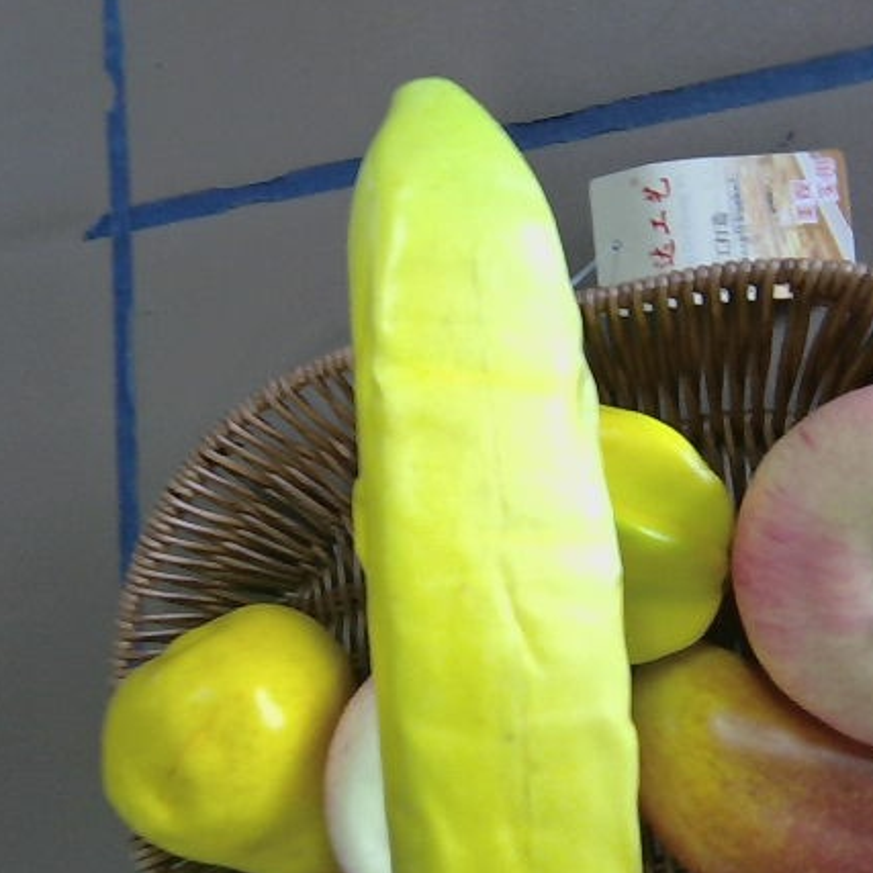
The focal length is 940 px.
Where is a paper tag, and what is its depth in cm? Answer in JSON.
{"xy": [737, 207], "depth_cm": 27.4}
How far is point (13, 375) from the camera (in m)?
0.391
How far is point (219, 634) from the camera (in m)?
0.271
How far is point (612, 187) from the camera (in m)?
0.282
